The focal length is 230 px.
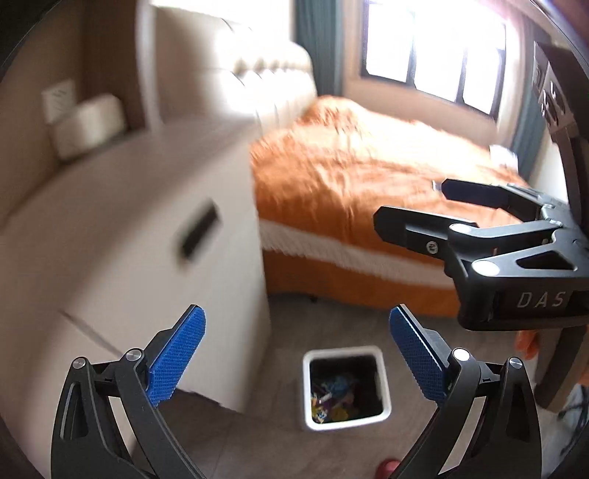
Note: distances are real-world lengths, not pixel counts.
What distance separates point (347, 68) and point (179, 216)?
7.481 ft

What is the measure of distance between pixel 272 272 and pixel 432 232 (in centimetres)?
72.1

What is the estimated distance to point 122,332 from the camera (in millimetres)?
136

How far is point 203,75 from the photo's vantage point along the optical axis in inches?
17.21

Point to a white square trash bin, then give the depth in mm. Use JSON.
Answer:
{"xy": [383, 383], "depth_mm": 452}

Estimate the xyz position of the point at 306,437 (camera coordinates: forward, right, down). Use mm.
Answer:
(560, 43, 634)

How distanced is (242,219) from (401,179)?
0.64 m

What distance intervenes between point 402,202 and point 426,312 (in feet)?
1.44

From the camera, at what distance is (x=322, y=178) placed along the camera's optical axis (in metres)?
0.67

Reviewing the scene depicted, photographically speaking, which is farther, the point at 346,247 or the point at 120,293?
the point at 346,247

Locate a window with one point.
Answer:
(434, 48)

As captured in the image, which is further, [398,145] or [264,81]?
[398,145]

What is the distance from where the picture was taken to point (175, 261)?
0.21m

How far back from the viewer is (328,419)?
54.3 centimetres

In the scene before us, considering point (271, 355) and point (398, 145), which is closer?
point (271, 355)

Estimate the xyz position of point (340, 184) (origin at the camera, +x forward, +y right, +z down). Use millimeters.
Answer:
(657, 141, -190)

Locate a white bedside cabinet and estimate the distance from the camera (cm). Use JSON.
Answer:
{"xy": [155, 265], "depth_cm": 17.7}

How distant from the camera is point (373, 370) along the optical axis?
0.52 meters

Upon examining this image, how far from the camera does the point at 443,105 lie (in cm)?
153.6

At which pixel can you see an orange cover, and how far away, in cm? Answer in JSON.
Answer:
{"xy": [361, 177], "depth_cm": 72.0}

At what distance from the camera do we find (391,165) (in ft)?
2.66
